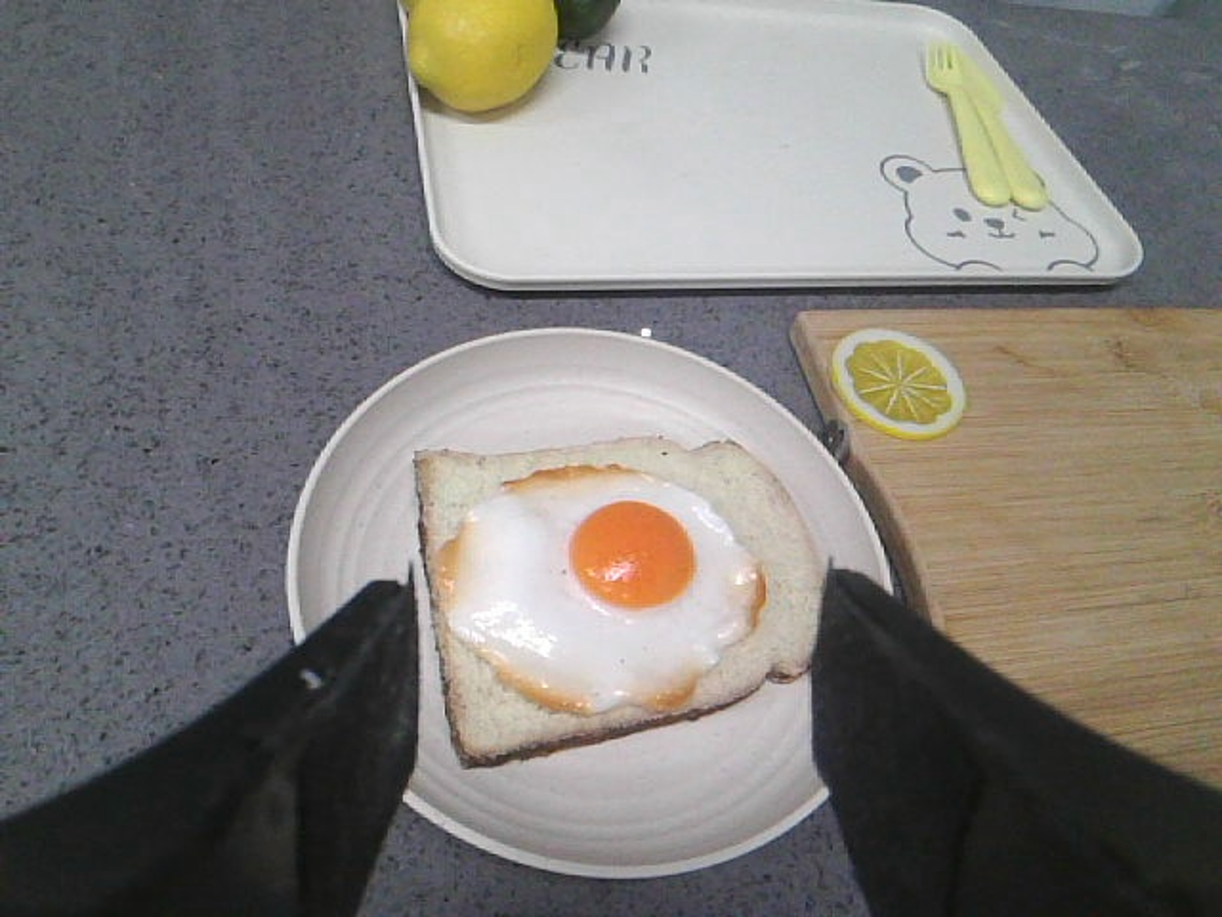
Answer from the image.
Q1. dist the round white plate located at [680, 797] to the bread located at [499, 726]?
A1. 2.3 inches.

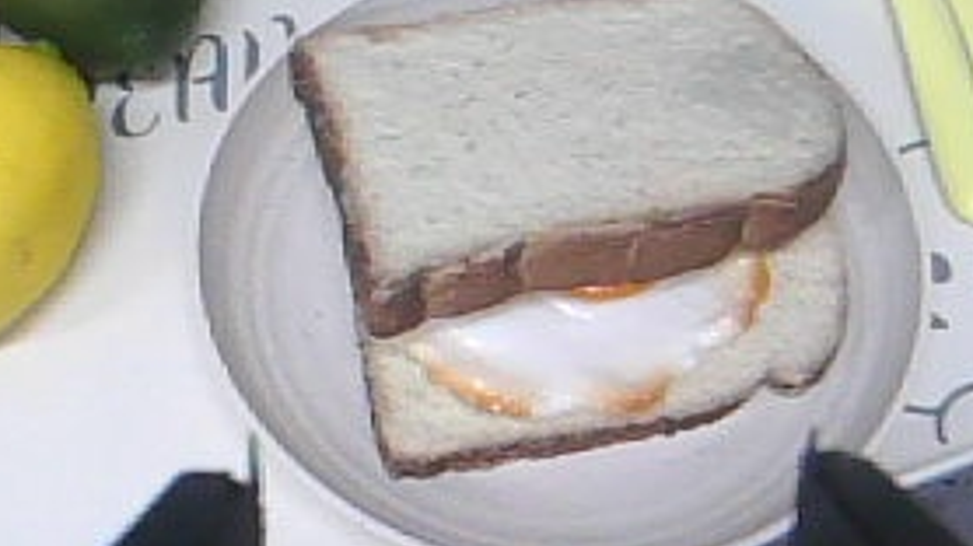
Q2. dist the sandwich located at [579, 180] to the round white plate located at [673, 502]?
A2. 3.4 inches.

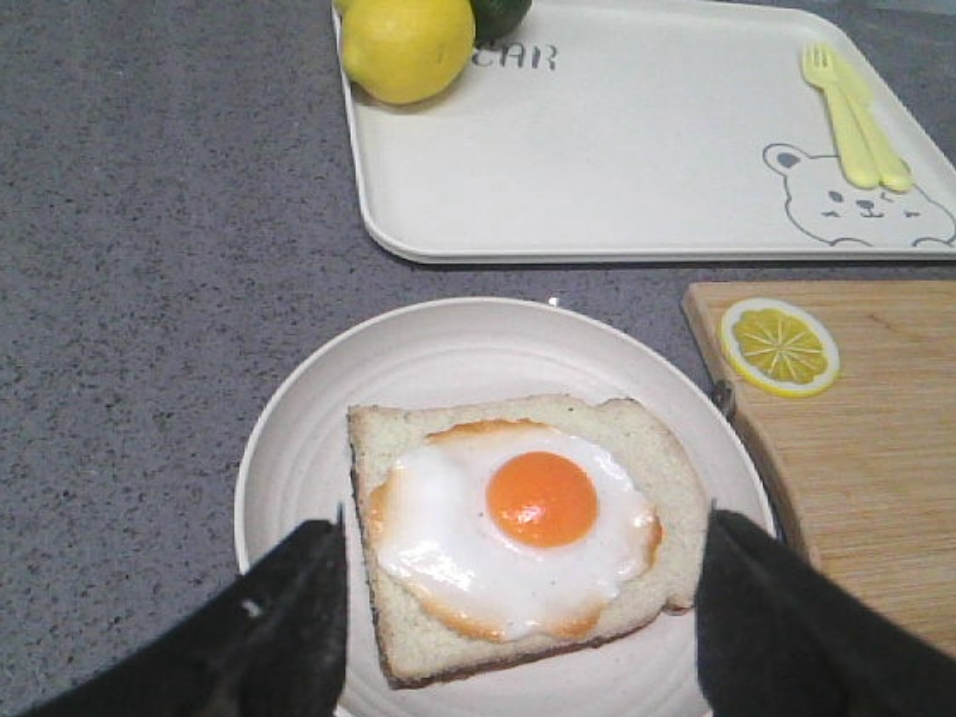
Q3. dist the bread located at [421, 651] to the fried egg located at [512, 526]?
A3. 2.1 inches.

